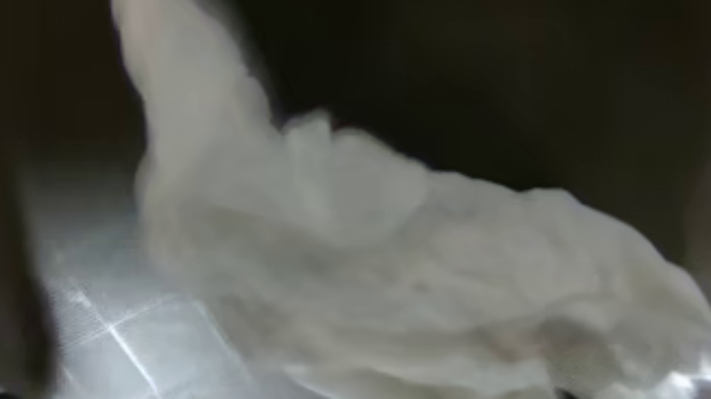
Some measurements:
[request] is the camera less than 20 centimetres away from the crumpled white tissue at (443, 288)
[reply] yes
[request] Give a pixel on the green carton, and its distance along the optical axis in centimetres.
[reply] I can't find the green carton in this picture.
